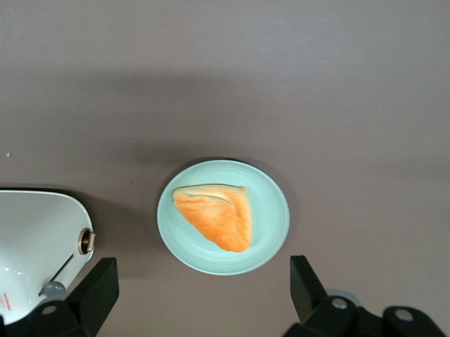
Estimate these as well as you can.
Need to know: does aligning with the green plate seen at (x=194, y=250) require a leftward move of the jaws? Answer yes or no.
Yes.
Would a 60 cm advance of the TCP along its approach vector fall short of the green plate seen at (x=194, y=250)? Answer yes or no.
No.
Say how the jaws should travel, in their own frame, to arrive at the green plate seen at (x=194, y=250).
Left 4.3 cm, down 14.4 cm, forward 31.0 cm.
